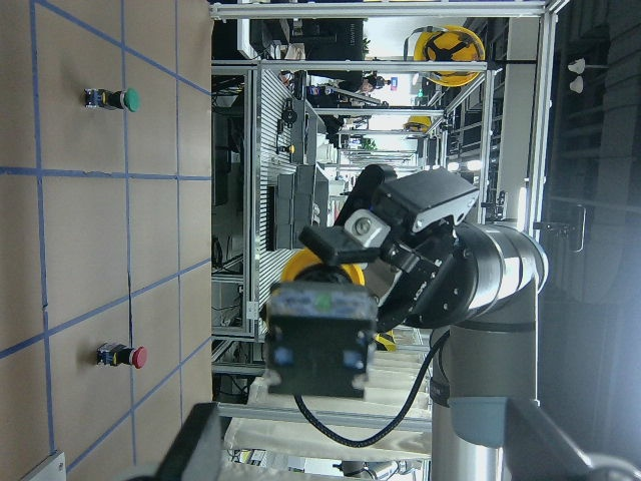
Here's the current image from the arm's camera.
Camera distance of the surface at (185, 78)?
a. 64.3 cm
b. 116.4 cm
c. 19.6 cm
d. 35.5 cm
b.
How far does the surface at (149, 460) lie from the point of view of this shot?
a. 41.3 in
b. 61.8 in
a.
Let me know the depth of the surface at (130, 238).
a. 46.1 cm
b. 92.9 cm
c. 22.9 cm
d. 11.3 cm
b.
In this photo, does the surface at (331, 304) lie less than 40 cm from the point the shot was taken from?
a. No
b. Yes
b.
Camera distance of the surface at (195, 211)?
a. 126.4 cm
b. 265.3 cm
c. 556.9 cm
a.
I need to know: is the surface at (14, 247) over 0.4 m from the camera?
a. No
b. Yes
b.
